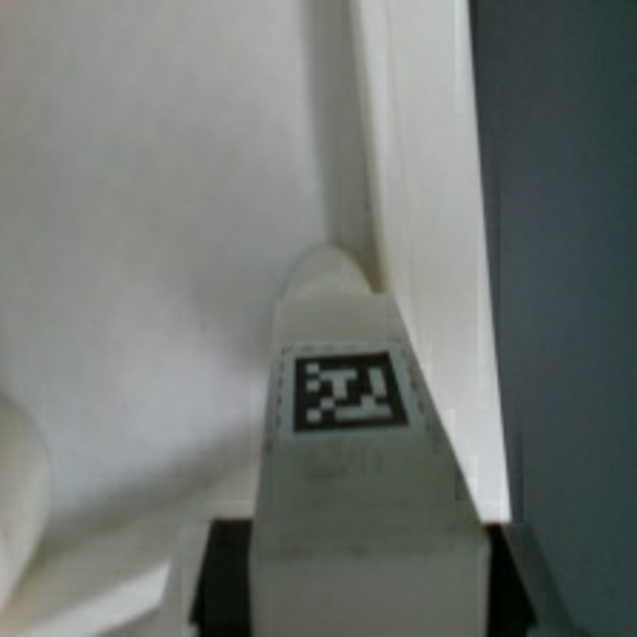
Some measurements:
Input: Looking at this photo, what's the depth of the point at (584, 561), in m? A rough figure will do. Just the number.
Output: 0.17
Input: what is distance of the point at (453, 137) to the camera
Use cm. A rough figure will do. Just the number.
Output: 12
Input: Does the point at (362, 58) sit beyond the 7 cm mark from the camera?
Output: yes
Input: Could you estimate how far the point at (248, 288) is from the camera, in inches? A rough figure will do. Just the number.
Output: 6
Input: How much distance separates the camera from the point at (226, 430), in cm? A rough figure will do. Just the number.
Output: 16
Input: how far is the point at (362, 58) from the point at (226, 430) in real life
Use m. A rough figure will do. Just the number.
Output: 0.08
